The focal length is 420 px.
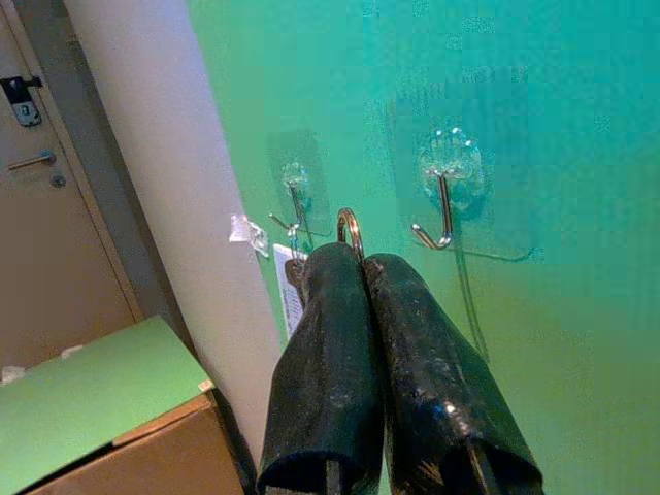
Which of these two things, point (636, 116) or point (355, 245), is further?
point (355, 245)

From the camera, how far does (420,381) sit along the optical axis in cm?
6.0

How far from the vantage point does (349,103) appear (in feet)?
0.560

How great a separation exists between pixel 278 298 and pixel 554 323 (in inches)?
8.68

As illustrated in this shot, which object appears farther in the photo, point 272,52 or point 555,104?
point 272,52

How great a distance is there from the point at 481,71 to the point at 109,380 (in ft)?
3.095

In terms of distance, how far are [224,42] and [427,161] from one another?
17.3 cm

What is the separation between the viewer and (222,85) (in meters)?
0.275

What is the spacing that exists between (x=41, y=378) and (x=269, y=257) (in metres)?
0.876

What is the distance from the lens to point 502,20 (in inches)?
4.27

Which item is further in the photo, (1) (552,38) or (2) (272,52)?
(2) (272,52)

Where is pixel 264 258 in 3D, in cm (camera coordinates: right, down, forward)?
(-4.7, 1.1, 31.5)

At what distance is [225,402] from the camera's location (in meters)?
0.817

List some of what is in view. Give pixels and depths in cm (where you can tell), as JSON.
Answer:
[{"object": "bare hook", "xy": [446, 208], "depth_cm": 14.4}, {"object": "metal ring", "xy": [353, 227]}]

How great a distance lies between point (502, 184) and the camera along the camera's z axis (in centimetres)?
12.4

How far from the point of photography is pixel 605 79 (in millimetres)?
95

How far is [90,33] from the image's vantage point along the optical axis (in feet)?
2.241

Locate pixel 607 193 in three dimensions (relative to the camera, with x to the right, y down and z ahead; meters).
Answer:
(0.070, -0.013, 0.101)
